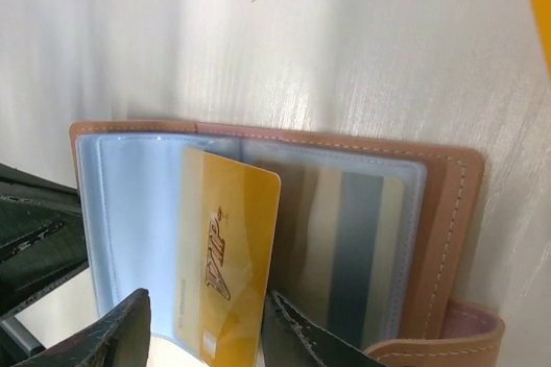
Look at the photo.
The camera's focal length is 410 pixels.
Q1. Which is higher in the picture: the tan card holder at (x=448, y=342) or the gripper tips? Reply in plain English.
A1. The gripper tips are higher in the picture.

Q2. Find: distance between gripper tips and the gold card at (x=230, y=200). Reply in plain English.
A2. The separation between the fingertips and the gold card at (x=230, y=200) measures 1.4 in.

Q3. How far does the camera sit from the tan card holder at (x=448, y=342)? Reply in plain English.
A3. The distance between the camera and the tan card holder at (x=448, y=342) comes out to 4.0 in.

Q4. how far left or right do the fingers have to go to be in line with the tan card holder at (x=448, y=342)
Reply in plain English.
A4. Centering the tool tip on the tan card holder at (x=448, y=342) calls for a sideways translation of 2.4 in right.

